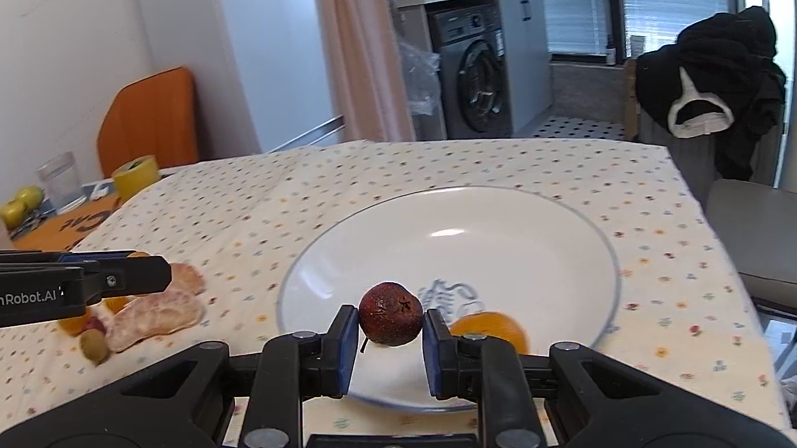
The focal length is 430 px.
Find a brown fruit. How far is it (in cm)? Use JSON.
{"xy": [388, 310], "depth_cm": 13.8}
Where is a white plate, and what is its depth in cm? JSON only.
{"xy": [468, 250], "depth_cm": 30.8}
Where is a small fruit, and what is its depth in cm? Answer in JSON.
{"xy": [31, 196], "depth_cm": 67.9}
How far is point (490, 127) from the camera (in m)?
2.007
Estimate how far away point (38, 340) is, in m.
0.302
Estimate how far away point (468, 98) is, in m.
1.808
